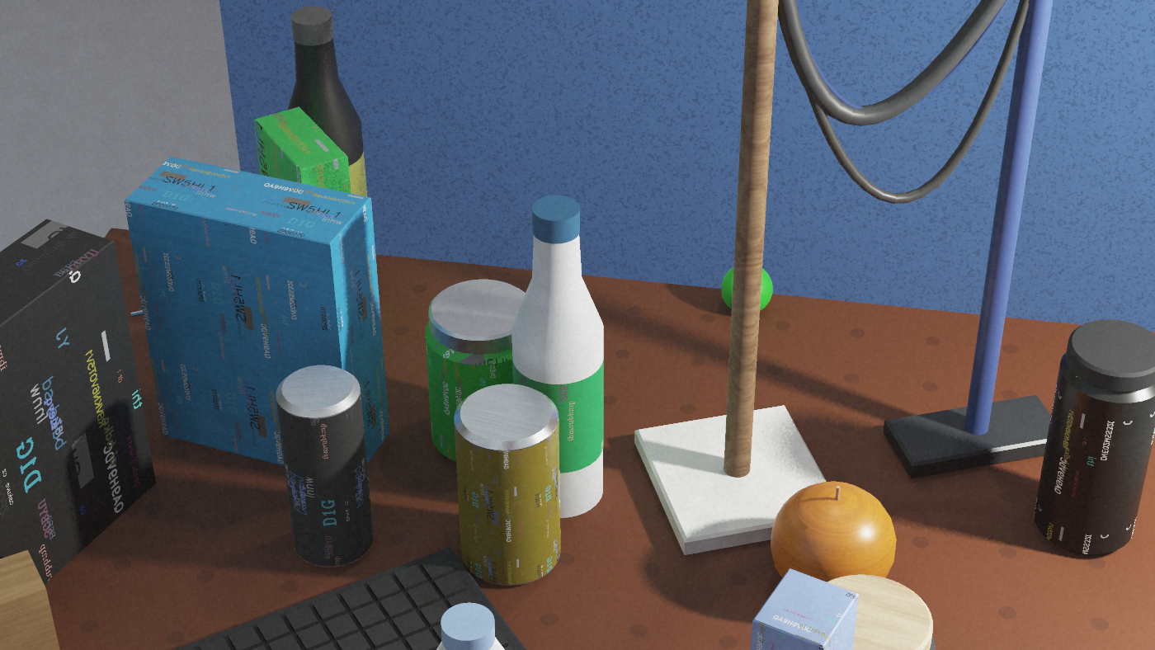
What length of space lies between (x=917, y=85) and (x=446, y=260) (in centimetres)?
86.7

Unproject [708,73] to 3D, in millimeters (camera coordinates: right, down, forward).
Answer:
(121, -233, 1815)

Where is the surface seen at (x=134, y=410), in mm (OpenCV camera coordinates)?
(-298, 57, 1320)

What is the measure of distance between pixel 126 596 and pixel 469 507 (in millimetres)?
233

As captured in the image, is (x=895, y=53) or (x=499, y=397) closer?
(x=499, y=397)

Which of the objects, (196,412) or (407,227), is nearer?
(196,412)

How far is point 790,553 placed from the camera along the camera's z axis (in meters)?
1.23

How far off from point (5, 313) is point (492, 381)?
32.5 cm

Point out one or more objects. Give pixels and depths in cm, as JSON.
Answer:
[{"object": "box", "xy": [252, 299], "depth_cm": 130.1}]

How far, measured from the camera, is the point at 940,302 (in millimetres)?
1916

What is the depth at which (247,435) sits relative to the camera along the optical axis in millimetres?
1377

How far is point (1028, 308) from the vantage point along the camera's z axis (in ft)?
6.24

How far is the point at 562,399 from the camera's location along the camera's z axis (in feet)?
4.18

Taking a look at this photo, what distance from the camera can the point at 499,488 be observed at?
122.8cm

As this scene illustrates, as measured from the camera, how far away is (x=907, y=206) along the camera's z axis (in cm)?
186.0

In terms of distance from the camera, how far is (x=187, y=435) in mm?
1400

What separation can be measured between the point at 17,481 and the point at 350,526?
0.21 m

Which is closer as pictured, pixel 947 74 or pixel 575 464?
pixel 947 74
